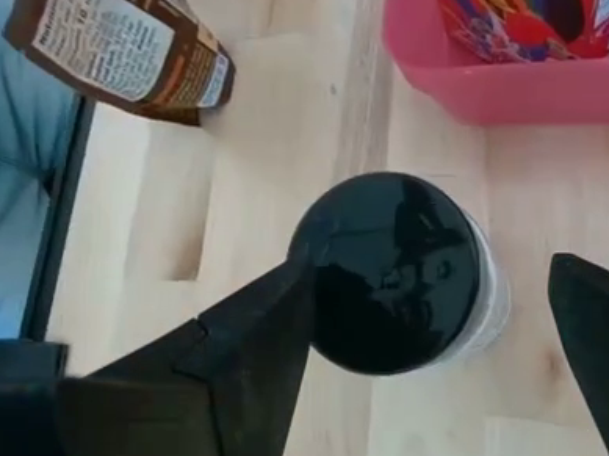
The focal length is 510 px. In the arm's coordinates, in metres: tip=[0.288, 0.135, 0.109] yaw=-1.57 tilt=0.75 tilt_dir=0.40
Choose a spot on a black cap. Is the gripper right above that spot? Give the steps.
Black cap: at (387, 279)
Spot straight below the gripper: (430, 274)
Error right in the picture ≈ -0.008 m
Error up in the picture ≈ -0.001 m
Picture right, in the arm's axes = (cos(yaw), sin(yaw)) = (cos(-1.57), sin(-1.57)) = (0.001, -1.000)
Picture up, in the arm's axes = (-sin(yaw), cos(yaw)) = (1.000, 0.001)
Move = error right · picture right + error up · picture up = -0.008 · (0.001, -1.000) + (-0.001) · (1.000, 0.001) = (-0.001, 0.008) m
Goal = tip + move = (0.288, 0.135) + (-0.001, 0.008) = (0.287, 0.143) m
Distance to move = √((-0.001)² + 0.008²) = 0.008 m
Lined up (within 0.02 m)? 0.008 < 0.02, so yes
